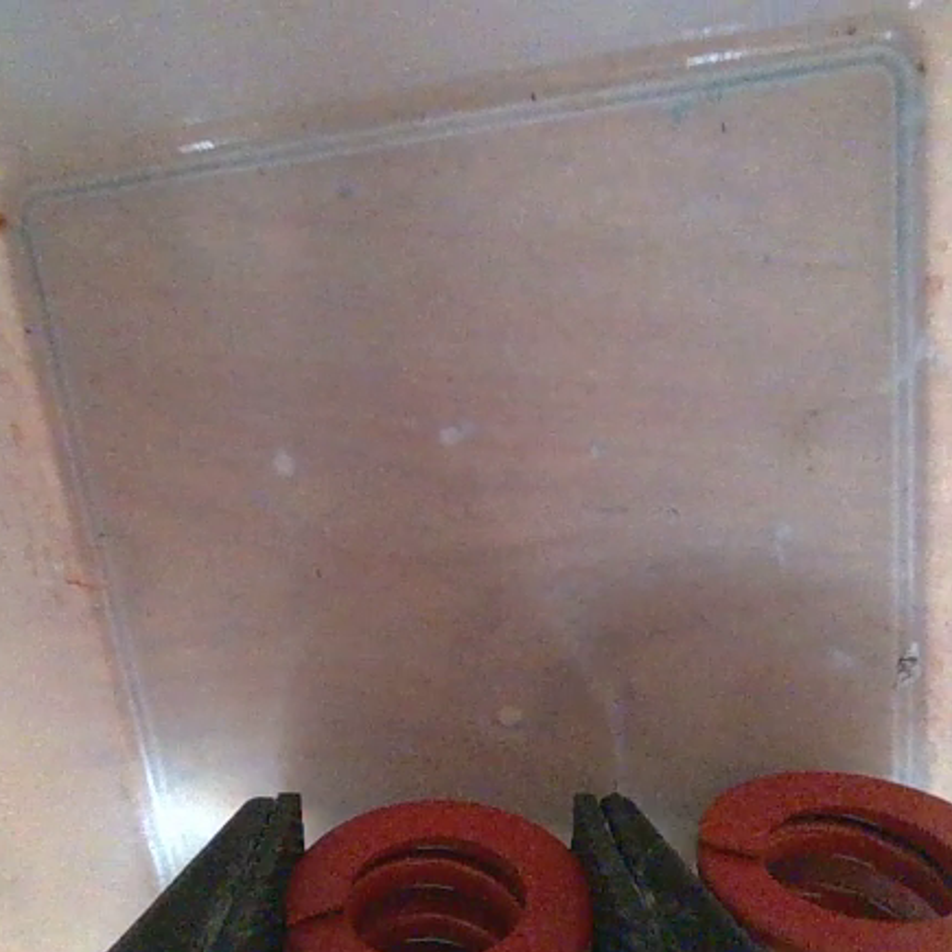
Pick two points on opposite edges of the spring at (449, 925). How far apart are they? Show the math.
Real size: about 2.7 cm
Endpoints: (287, 925), (589, 925)
Size in pixels = 589 - 287 = 302 px
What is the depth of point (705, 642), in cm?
9.4
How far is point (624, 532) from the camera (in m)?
0.09
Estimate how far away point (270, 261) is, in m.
0.09
